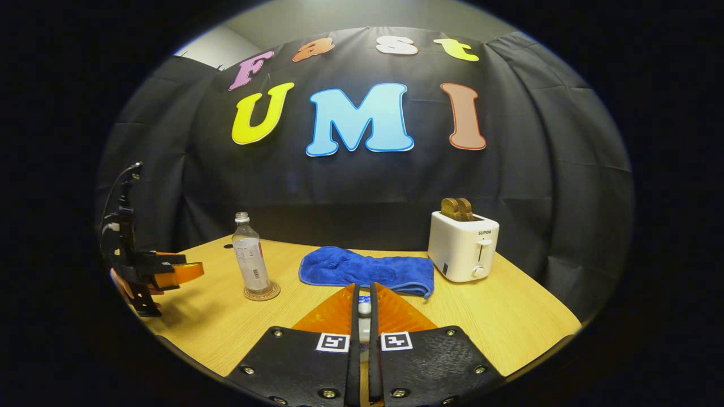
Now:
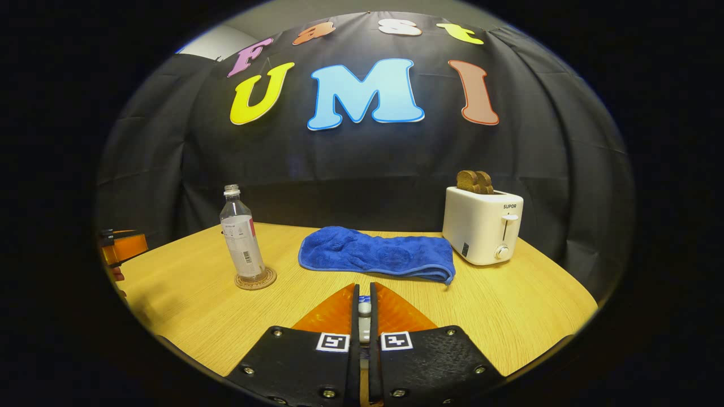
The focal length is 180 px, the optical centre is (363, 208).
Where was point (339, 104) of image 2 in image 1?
[336, 132]
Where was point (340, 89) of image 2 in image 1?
[336, 115]
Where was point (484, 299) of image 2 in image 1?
[457, 312]
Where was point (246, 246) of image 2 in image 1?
[255, 265]
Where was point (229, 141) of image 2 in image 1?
[231, 159]
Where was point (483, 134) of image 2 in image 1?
[470, 158]
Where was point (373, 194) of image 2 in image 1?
[365, 216]
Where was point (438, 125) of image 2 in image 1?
[426, 151]
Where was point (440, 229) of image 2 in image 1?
[426, 249]
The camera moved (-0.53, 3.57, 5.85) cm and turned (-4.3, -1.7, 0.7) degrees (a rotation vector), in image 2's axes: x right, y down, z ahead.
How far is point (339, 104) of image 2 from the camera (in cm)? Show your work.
Same point in image 1: (336, 132)
Lens distortion: too large to triangulate
Estimated depth ≈ 47.5 cm
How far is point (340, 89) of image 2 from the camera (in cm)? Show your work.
Same point in image 1: (336, 115)
Lens distortion: too large to triangulate
Estimated depth ≈ 46.0 cm
